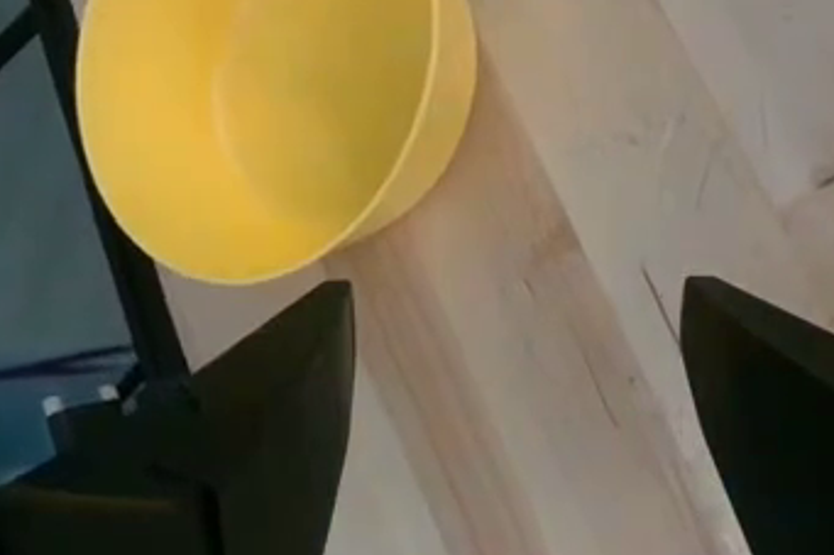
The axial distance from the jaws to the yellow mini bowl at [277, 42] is 15.7 cm.
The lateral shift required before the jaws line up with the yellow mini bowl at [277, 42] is 7.0 cm left.
